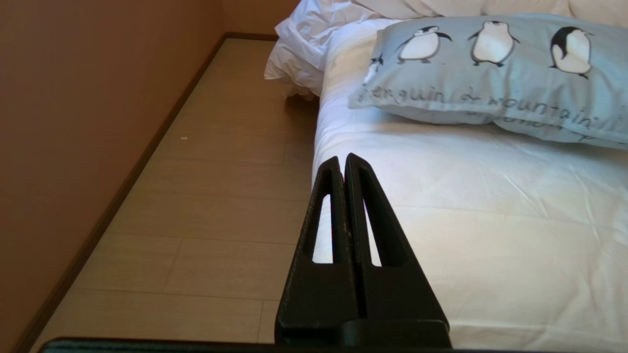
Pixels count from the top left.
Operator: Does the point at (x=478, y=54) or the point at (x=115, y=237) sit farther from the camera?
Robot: The point at (x=115, y=237)
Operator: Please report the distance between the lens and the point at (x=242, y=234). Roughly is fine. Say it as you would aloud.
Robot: One hundred ten centimetres
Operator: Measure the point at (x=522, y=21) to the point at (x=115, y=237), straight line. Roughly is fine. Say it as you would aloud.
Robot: One hundred twenty-six centimetres
